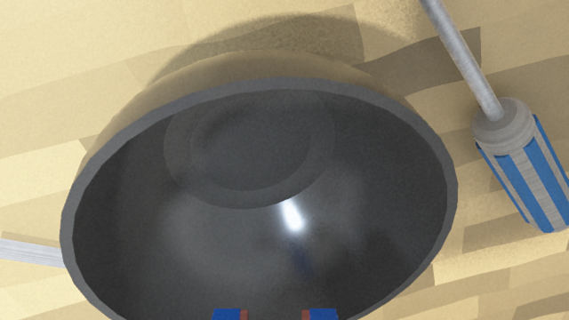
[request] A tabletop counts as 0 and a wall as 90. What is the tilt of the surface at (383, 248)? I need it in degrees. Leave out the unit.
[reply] 73
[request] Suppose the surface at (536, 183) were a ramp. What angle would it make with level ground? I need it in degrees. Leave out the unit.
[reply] 5
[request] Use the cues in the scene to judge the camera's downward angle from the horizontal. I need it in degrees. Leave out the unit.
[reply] 48
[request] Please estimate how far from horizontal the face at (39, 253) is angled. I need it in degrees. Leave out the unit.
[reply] 0
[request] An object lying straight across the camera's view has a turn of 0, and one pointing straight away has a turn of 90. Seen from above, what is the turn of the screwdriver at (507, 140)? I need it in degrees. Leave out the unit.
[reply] 54
